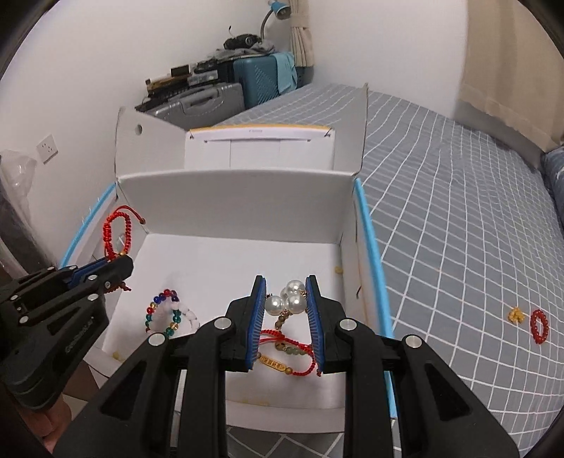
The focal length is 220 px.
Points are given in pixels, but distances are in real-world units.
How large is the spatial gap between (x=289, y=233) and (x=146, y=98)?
2.932ft

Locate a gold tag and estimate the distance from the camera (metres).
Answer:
(273, 363), 0.197 metres

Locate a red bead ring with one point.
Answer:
(539, 326)

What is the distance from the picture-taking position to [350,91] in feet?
2.98

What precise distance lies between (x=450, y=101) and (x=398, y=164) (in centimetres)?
70.2

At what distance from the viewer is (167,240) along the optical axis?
31.3 centimetres

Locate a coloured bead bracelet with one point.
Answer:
(166,314)

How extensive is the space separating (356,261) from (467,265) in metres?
0.25

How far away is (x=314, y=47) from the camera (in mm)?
907

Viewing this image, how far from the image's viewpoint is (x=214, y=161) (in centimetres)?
44.4

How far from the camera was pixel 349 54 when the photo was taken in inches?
33.23

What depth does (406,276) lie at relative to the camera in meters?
0.27

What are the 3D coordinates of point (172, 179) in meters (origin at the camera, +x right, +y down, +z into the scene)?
(-0.144, -0.062, 0.239)

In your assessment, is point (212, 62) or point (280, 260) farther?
point (212, 62)

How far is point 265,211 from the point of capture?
26.9 centimetres

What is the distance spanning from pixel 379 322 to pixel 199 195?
241 mm

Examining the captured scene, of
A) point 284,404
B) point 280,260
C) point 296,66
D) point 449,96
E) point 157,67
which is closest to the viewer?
point 284,404

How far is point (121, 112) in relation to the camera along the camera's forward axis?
0.732 ft

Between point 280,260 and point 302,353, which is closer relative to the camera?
point 302,353

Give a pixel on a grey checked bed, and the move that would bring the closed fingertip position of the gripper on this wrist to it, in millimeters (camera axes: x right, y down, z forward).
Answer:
(458,211), offset (381, -75, 244)

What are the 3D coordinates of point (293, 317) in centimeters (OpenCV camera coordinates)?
(0.6, 10.2, 23.4)
